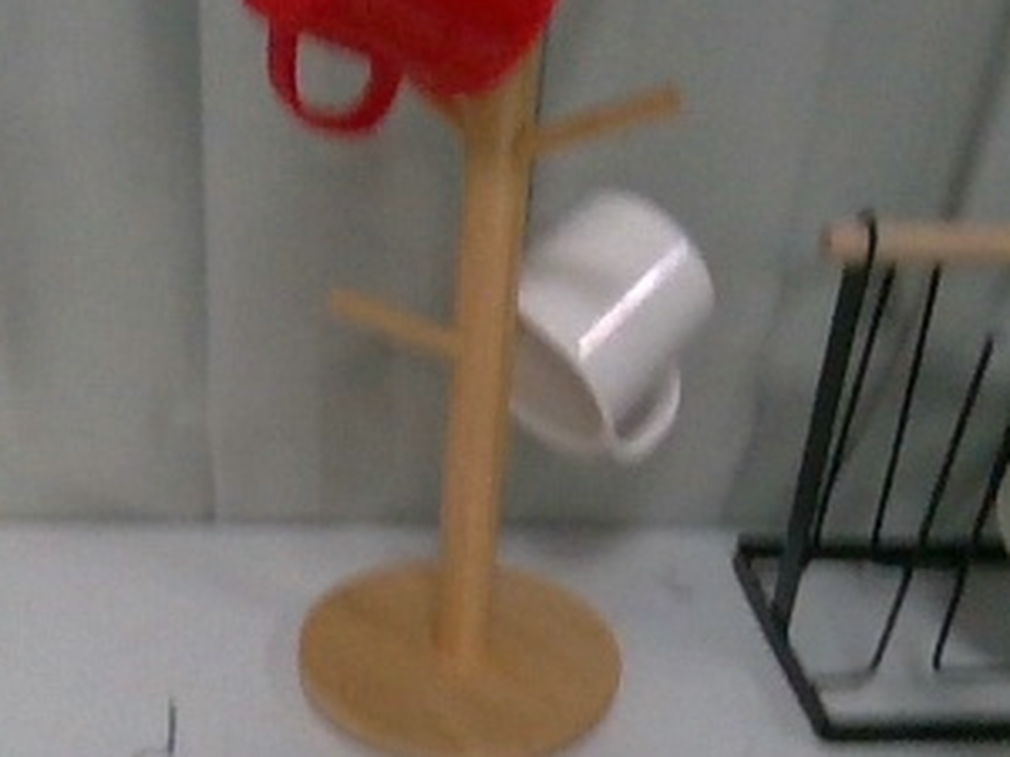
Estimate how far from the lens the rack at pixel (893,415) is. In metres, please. 0.556 m
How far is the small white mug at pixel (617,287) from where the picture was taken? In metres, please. 0.463 m
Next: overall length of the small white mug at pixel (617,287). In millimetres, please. 95 mm
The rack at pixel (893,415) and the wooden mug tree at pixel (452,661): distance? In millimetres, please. 215 mm
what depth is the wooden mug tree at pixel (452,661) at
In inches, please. 20.4 in
